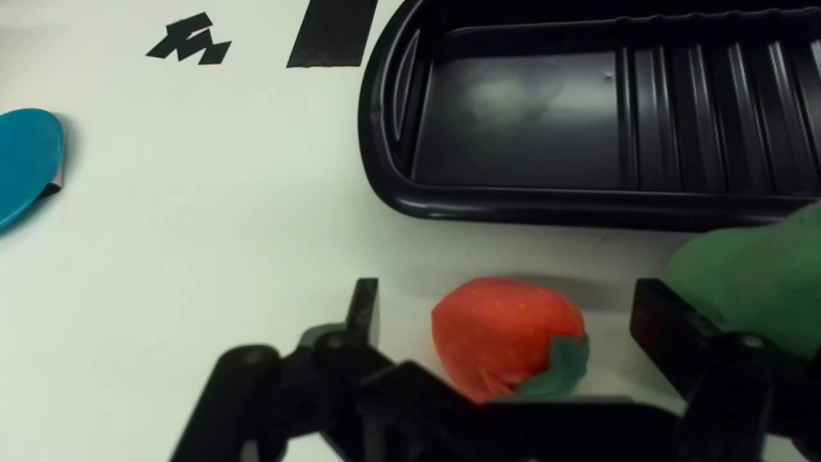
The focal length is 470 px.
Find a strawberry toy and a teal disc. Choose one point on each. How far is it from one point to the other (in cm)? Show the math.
Strawberry toy: at (507, 333), depth ≈ 15.2 cm
Teal disc: at (25, 161), depth ≈ 29.0 cm
Offset in the image plane ≈ 27.9 cm
Depth offset = 29.0 - 15.2 = 13.8 cm
Straight-line distance = √(offset in the image plane² + depth offset²) = √(27.9² + 13.8²) = 31.1 cm
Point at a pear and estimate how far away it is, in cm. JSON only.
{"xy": [750, 276], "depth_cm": 13.3}
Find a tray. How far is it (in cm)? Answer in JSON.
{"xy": [514, 122], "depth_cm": 23.9}
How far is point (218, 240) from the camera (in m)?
0.245
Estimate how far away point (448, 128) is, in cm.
24.6
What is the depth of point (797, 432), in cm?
11.4
